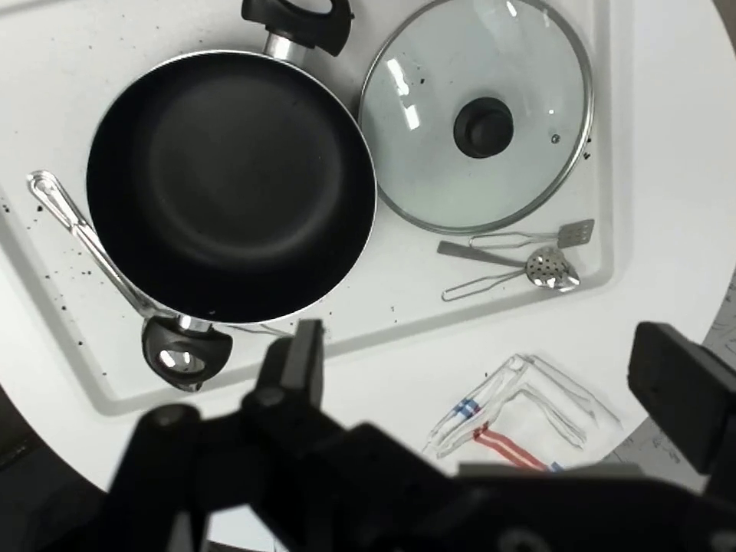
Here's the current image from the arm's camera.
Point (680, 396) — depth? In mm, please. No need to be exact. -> 137 mm
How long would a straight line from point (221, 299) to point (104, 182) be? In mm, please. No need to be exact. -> 151 mm
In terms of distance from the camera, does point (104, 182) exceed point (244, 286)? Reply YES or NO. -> NO
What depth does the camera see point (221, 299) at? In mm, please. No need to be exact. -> 562 mm
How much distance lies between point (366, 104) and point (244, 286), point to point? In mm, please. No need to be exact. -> 225 mm
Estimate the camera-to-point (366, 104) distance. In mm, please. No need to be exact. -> 566 mm
